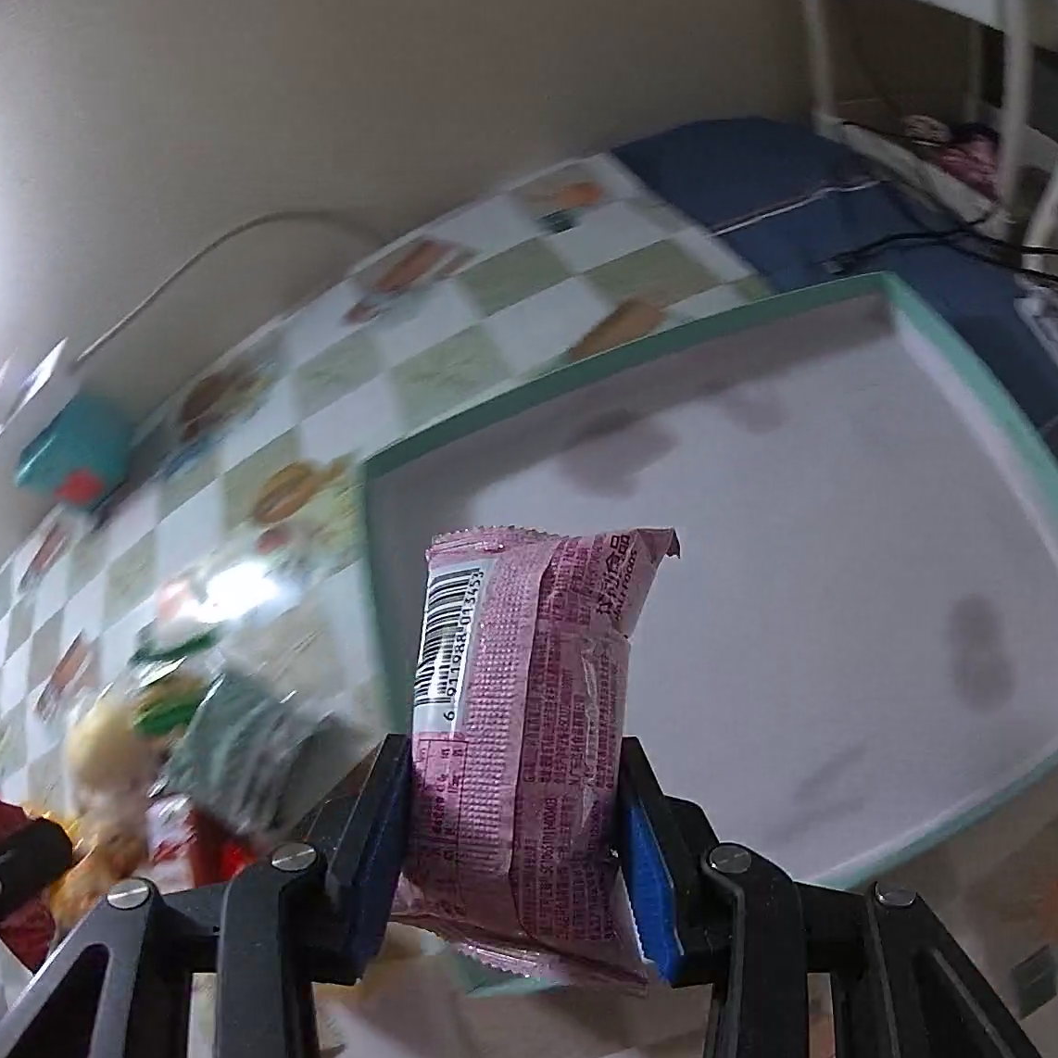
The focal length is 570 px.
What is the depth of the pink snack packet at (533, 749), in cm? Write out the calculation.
Real span ≈ 3.8 cm
Edges: (412, 739), (618, 756)
Span in the image = √((618 - 412)² + (756 - 739)²) = 207 px
Distance = focal length · real span / span in the image = 570 · 3.8 / 207 = 10.5 cm
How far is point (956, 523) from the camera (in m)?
0.187
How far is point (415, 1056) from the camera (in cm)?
18.1
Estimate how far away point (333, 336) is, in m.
0.366
